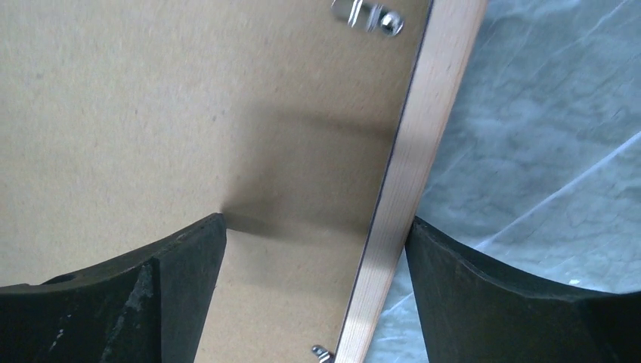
Question: Does pixel x=26, y=40 lie farther from the camera than pixel x=238, y=327? Return JSON.
Answer: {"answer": false}

Question: distance camera pixel x=595, y=110
In metres, please. Roughly is fine. Return JSON.
Answer: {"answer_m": 0.12}

Question: Need depth of pixel x=89, y=20 from the camera. In metres, please. Roughly is fine. Return JSON.
Answer: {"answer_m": 0.12}

Question: i need the depth for pixel x=354, y=70
In metres, please. Roughly is fine. Return JSON.
Answer: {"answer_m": 0.12}

Question: From pixel x=89, y=20, how far is pixel x=26, y=40 in metres? Roughly is fine. Return JSON.
Answer: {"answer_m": 0.03}

